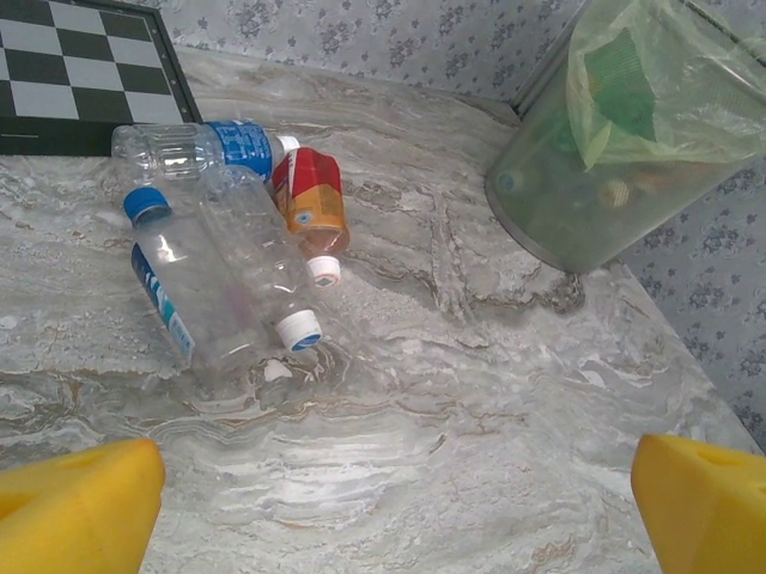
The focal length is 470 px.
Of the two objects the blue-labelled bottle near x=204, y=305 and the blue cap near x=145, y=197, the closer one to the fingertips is the blue-labelled bottle.
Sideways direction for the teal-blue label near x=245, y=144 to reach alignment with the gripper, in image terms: right.
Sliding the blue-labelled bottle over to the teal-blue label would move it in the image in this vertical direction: up.
